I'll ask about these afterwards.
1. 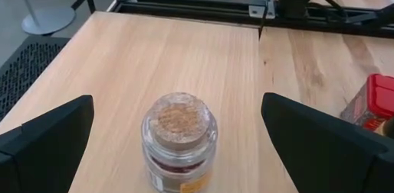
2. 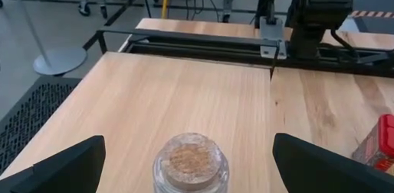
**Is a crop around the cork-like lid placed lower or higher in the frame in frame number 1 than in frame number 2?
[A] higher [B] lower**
A

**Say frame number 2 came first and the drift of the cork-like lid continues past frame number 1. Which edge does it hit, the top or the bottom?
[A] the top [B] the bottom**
A

